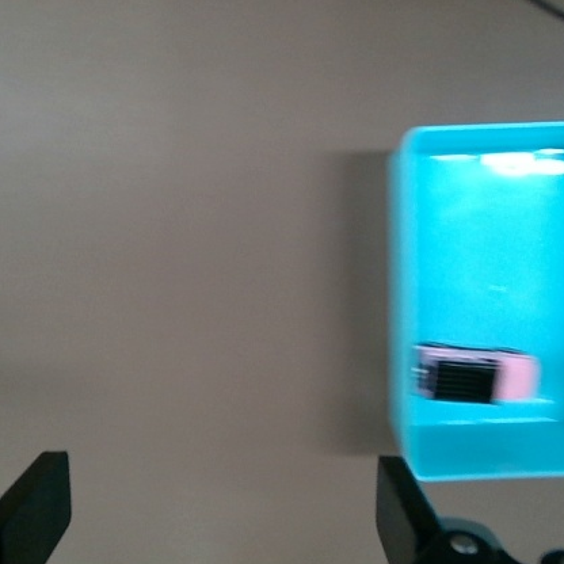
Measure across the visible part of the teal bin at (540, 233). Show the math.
Physical span ≈ 31.7 cm
Edges: (538, 124), (538, 475)
Span in pixels = 475 − 124 = 351 px
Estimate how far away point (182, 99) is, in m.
0.545
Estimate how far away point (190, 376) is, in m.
0.581
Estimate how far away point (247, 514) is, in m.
0.600
